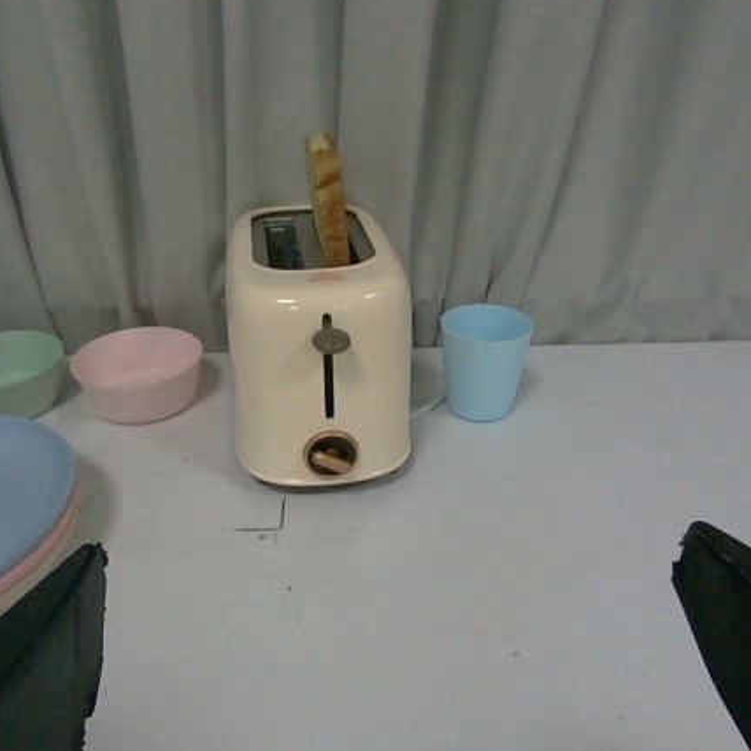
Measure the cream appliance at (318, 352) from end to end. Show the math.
Physical size ≈ 18.4 cm
Opposite edges: (318, 241), (318, 485)
Size in the image = 485 - 241 = 244 px
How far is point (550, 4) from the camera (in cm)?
51.9
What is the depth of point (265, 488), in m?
0.52
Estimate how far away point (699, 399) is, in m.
0.62
